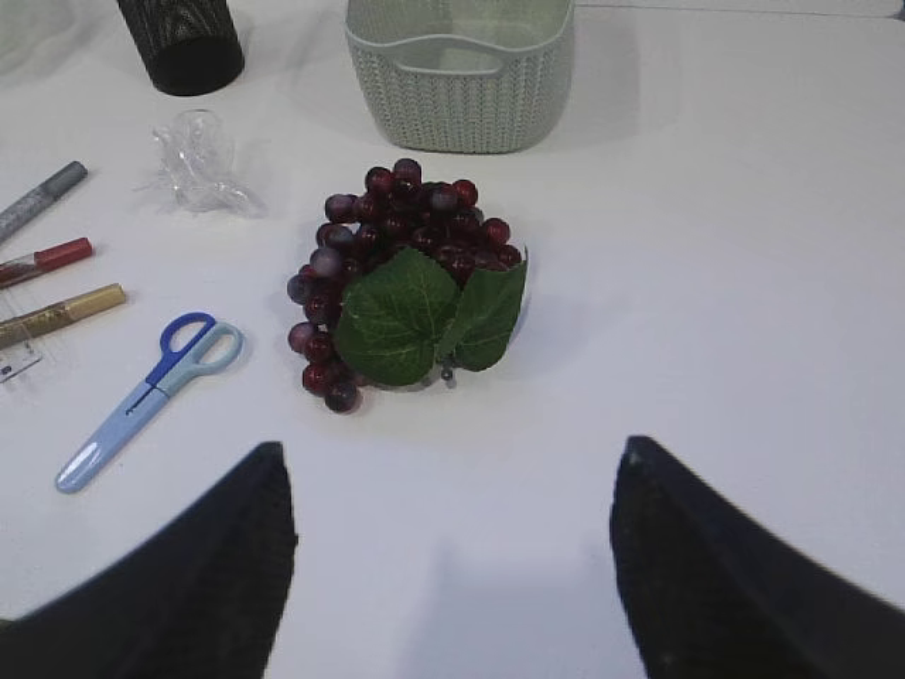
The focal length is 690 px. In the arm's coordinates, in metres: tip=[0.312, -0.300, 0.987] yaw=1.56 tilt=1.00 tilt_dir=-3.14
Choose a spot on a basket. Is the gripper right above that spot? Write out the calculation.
Basket: pixel (460, 72)
Going straight down, the gripper lands at: (453, 645)
Error right in the picture ≈ 0.010 m
Error up in the picture ≈ 0.327 m
Picture right, in the arm's axes = (cos(yaw), sin(yaw)) = (cos(1.56), sin(1.56)) = (0.011, 1.000)
Picture up, in the arm's axes = (-sin(yaw), cos(yaw)) = (-1.000, 0.011)
Move = error right × picture right + error up × picture up = 0.010 × (0.011, 1.000) + 0.327 × (-1.000, 0.011) = (-0.327, 0.014) m
New position = tip + move = (0.312, -0.300) + (-0.327, 0.014) = (-0.015, -0.286) m
Distance to move = √((-0.327)² + 0.014²) = 0.327 m
Lined up (within 0.02 m)? 0.327 ≥ 0.02, so no
